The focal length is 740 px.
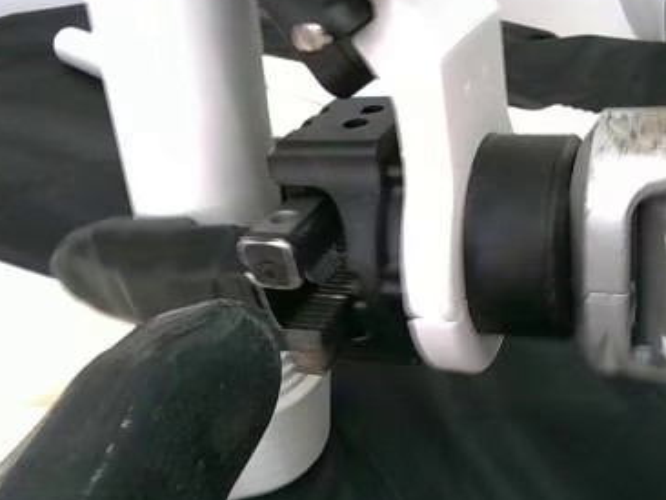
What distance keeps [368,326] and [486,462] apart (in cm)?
7.9

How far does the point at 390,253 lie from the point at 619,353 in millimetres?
48

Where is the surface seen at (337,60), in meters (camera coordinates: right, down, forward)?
(0.001, -0.034, 0.135)

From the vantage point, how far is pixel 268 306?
14.6 centimetres

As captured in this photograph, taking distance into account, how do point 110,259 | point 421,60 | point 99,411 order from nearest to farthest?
point 99,411 → point 421,60 → point 110,259

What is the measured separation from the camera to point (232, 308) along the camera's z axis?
0.101m

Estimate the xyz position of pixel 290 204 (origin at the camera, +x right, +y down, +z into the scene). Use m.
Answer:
(-0.008, -0.009, 0.147)

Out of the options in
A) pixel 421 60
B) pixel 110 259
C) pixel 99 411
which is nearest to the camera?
pixel 99 411

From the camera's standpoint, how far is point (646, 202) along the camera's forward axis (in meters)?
0.130

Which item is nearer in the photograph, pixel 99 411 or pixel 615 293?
pixel 99 411

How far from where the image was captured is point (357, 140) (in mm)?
142

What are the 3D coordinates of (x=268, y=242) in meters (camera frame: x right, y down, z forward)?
(-0.011, -0.001, 0.136)

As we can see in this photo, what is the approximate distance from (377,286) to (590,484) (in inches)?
3.79

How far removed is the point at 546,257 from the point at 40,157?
315 mm

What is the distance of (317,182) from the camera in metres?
0.146

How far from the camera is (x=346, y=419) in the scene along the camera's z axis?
0.220 metres

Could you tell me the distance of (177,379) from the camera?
77mm

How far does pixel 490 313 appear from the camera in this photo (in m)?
0.138

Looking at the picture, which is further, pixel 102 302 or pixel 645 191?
pixel 102 302

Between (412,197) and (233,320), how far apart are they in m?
0.052

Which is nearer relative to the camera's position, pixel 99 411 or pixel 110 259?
pixel 99 411

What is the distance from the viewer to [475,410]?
217 millimetres
